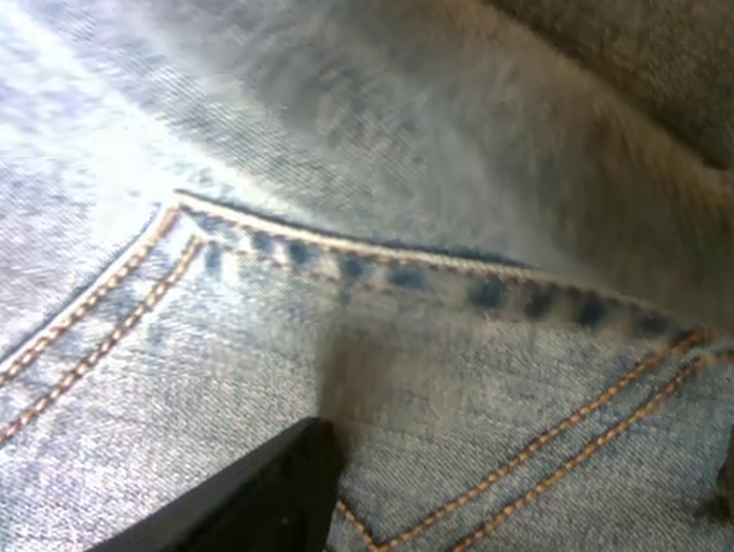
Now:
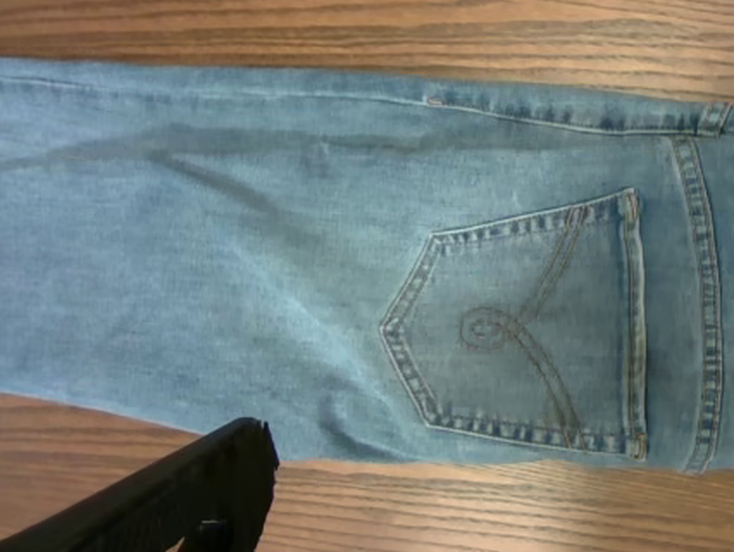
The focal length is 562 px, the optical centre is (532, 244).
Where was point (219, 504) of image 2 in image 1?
on the gripper
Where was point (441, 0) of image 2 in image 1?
out of view
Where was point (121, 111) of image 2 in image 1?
out of view
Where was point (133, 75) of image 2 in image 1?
out of view
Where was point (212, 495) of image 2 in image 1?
on the gripper
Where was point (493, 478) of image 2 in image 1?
out of view
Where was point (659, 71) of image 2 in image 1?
out of view
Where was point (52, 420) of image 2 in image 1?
out of view
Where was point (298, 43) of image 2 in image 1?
out of view
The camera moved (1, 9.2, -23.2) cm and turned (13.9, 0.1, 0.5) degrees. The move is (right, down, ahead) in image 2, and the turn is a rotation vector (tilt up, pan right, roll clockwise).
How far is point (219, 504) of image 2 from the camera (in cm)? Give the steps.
Same point in image 1: it moves with the camera, so can't triangulate
Depth by eye ≈ 7.9 cm
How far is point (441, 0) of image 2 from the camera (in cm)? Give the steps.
Same point in image 1: out of view, so can't triangulate
Depth by eye ≈ 31.4 cm
